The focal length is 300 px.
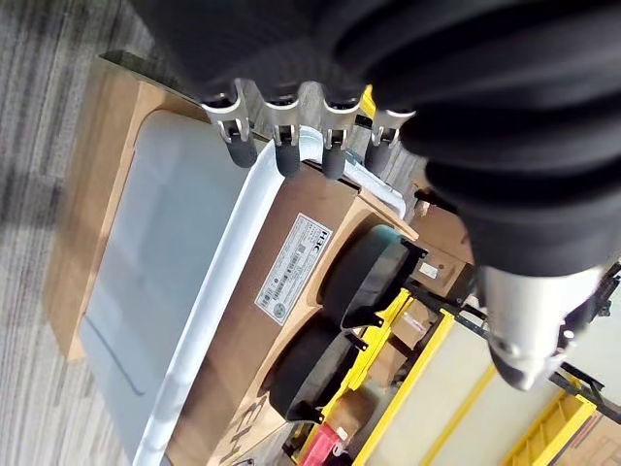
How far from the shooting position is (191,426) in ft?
1.313

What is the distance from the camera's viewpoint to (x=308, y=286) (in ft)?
1.138

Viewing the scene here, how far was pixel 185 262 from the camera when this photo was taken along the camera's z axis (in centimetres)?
42.7

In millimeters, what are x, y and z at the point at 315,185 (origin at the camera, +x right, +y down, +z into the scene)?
(-1, -73, 341)

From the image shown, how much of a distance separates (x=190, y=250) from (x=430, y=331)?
183.7 cm

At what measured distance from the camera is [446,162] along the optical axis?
6.6 centimetres

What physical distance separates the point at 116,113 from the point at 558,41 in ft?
1.961

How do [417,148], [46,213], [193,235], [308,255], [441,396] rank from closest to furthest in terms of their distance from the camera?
[417,148], [308,255], [193,235], [46,213], [441,396]

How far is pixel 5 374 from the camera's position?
2.190ft

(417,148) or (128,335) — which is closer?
(417,148)

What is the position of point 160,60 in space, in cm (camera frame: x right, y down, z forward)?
(-30.0, -36.5, 58.4)

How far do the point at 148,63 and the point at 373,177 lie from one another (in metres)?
0.482

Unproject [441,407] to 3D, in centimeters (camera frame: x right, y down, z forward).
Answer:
(92.5, 115.9, 224.2)

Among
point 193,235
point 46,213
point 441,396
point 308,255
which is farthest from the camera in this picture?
point 441,396

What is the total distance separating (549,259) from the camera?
63 millimetres

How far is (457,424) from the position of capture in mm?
2189

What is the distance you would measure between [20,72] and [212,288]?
469 mm

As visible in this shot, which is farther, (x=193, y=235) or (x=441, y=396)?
(x=441, y=396)

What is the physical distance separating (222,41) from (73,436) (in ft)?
4.143

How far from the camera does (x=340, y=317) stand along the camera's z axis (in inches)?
14.56

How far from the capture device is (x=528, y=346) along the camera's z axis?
0.092 metres

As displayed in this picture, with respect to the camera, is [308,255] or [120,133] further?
[120,133]

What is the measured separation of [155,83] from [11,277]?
1.540 ft
